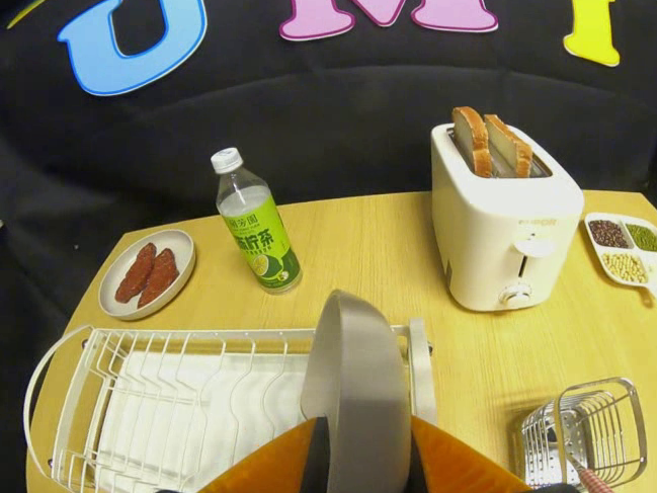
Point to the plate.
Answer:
[356, 418]

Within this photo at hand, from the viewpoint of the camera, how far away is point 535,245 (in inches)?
9.30

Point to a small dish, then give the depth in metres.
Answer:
(147, 273), 0.472 metres

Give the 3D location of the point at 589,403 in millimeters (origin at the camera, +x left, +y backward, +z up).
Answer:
(-216, -180, -142)

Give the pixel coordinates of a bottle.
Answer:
[255,222]

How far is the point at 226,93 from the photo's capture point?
476mm

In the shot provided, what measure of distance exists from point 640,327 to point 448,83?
496 millimetres

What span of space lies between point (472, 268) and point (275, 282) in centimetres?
22.7

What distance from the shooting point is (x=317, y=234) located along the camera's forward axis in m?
0.504

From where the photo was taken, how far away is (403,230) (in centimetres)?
47.3

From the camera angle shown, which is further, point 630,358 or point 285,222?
point 285,222

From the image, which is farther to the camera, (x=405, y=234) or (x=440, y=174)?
(x=405, y=234)

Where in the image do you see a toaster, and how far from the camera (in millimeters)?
(504, 222), 238 millimeters

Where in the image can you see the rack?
(164, 408)

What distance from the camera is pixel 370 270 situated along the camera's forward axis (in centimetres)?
42.2

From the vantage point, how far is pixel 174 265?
0.475 metres

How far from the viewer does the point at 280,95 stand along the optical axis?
0.484 metres

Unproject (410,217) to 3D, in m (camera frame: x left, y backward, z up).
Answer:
(-0.124, -0.496, 0.054)

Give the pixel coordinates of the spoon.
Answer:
(600, 491)

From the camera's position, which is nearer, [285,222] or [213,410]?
[213,410]

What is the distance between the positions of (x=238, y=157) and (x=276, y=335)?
197 mm

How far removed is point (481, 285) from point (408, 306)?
9.5 cm

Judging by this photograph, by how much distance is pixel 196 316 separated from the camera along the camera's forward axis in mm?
407
